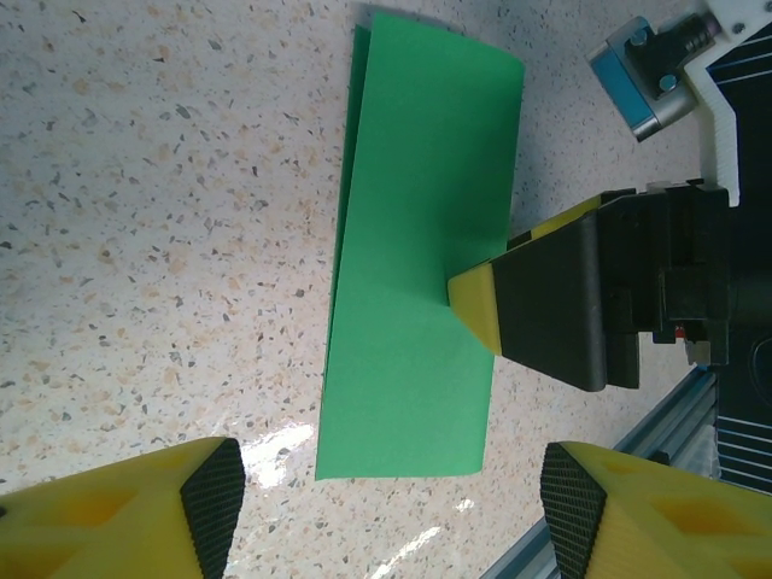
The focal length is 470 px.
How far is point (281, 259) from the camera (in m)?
0.18
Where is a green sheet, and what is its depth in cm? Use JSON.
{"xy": [436, 101], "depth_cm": 21.8}
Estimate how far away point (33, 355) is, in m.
0.13
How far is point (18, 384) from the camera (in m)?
0.12
